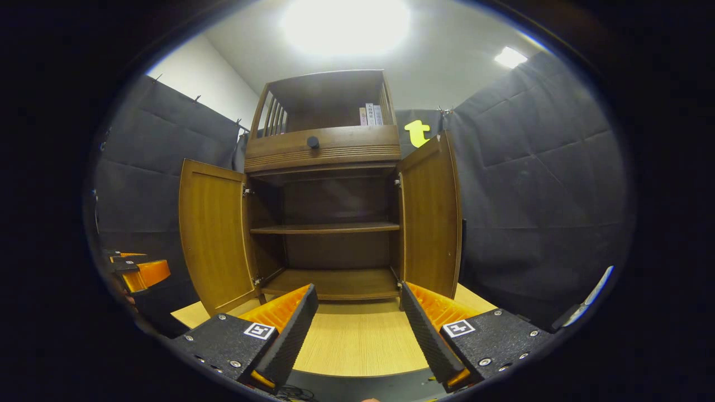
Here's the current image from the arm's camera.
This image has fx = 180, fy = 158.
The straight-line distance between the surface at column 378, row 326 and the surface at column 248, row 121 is 2115 millimeters.
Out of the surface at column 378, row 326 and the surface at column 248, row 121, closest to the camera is the surface at column 378, row 326.
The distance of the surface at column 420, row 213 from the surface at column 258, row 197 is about 591 millimeters.
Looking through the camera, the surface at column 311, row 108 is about 917 millimeters away.
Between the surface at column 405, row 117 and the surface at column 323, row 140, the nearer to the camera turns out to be the surface at column 323, row 140.
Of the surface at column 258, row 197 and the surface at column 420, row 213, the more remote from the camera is the surface at column 258, row 197.
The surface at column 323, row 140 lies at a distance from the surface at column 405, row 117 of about 1111 millimeters.
